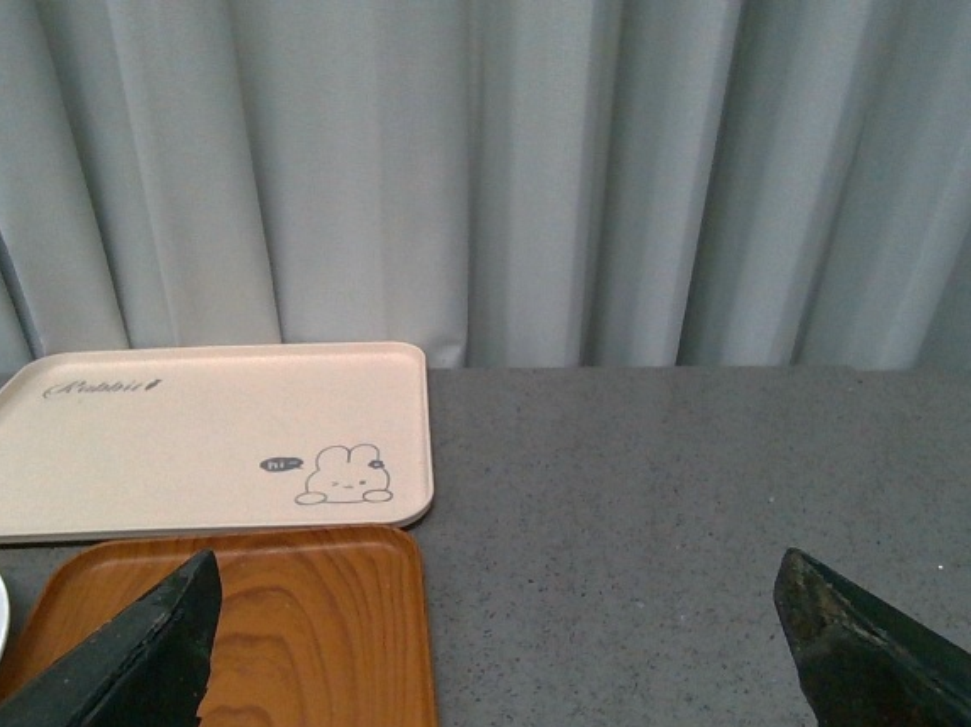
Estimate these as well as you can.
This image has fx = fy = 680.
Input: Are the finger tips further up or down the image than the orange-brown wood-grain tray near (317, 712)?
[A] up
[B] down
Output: [A]
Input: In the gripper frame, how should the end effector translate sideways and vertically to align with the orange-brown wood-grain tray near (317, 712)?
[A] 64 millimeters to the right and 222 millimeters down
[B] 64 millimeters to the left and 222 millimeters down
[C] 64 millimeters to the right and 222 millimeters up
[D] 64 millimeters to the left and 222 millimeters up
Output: [B]
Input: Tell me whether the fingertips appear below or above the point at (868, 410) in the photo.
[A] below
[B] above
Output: [A]
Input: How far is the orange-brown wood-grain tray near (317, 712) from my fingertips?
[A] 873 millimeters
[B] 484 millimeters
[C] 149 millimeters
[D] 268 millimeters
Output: [D]
